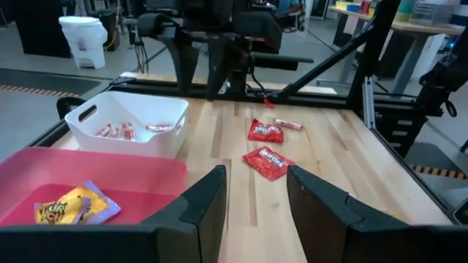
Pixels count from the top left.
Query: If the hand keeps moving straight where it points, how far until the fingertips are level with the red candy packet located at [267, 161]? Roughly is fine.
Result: about 0.32 metres
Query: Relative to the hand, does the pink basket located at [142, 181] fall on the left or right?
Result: left
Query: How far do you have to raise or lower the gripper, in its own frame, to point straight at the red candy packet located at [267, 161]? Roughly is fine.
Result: down: 0.16 metres
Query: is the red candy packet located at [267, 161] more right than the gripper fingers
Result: yes
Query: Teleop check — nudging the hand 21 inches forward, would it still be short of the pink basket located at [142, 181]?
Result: no
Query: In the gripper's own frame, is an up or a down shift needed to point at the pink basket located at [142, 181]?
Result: down
